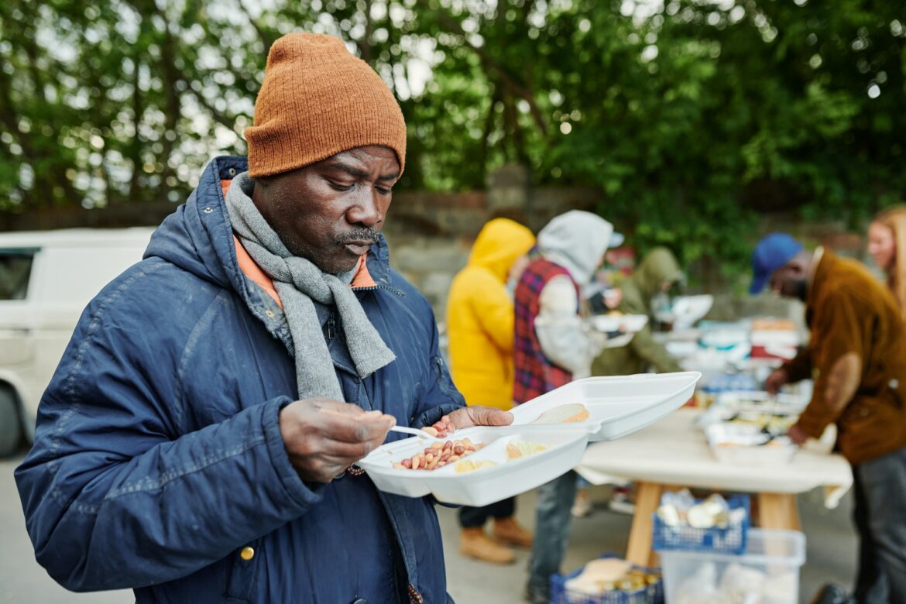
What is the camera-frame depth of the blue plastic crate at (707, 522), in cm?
269.7
